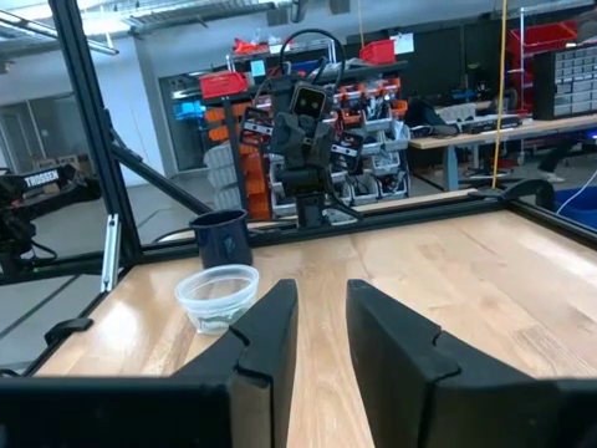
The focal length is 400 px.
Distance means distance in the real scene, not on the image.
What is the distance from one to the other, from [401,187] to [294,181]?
1.870m

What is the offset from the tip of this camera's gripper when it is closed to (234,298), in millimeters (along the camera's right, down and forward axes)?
(-80, 65, 352)

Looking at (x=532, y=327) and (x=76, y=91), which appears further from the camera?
(x=76, y=91)

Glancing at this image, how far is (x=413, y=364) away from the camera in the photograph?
0.065 m

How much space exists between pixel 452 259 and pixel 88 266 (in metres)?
0.672

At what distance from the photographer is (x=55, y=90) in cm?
505.6

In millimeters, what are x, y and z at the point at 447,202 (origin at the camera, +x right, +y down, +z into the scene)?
(296, -43, 819)

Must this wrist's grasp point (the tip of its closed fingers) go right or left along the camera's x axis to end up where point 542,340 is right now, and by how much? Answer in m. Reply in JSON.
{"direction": "right", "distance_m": 0.225}

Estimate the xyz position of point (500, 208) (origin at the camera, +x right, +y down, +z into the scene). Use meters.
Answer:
(0.381, -0.029, 0.778)

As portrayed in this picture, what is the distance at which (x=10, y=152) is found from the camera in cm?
505.8

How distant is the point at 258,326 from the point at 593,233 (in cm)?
65.4

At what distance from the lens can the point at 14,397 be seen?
34 mm

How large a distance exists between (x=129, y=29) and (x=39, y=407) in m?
6.184

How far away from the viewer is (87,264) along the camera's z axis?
78.9cm

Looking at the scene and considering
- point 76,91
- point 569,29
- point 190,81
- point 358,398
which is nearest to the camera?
point 358,398

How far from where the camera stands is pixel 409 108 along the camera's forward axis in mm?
2641

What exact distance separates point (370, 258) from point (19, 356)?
7.924 ft

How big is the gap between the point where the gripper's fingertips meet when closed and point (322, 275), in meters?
0.499

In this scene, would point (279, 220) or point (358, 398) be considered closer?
point (358, 398)

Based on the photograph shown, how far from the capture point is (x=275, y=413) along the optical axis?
0.208ft

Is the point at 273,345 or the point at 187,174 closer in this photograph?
the point at 273,345

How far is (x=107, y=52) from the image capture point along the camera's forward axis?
5.197m

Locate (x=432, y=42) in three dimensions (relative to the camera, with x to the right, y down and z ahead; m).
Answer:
(1.418, -1.926, 4.363)

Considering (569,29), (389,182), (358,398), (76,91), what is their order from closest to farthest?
1. (358,398)
2. (76,91)
3. (389,182)
4. (569,29)

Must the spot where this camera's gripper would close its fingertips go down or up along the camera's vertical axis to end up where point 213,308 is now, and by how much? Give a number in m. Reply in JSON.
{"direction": "down", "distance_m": 0.078}

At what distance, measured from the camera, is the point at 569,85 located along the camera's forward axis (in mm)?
2457

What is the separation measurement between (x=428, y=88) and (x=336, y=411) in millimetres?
4567
